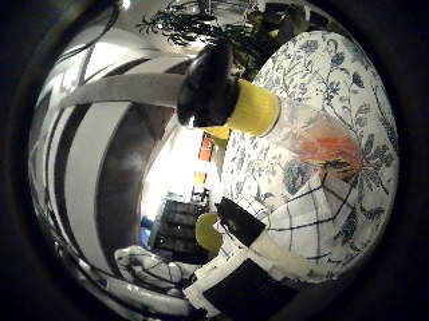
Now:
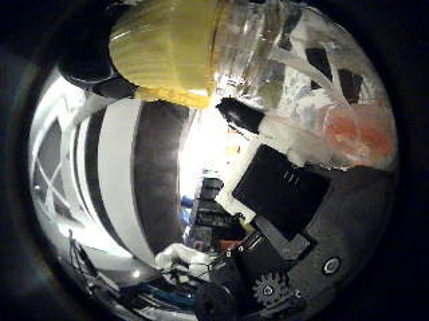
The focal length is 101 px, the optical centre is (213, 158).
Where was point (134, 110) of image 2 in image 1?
[116, 117]
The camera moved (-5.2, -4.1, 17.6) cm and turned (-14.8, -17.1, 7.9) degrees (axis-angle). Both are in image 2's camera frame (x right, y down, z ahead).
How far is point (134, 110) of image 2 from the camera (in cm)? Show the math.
Match in image 1: (116, 117)
Lens distortion: too large to triangulate
Depth by eye ~ 129.4 cm
